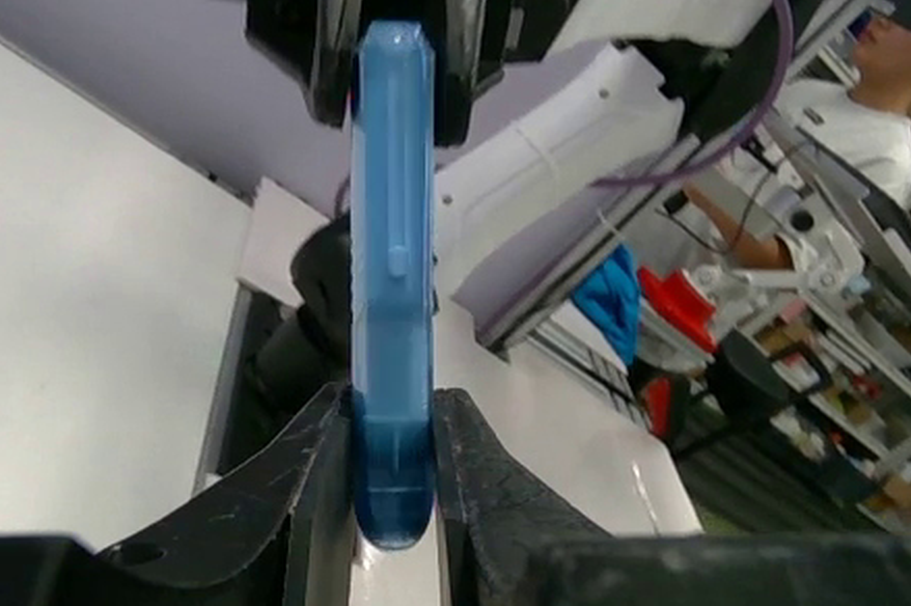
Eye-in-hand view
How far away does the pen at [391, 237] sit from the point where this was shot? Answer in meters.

0.121 meters

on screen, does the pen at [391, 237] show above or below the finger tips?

above

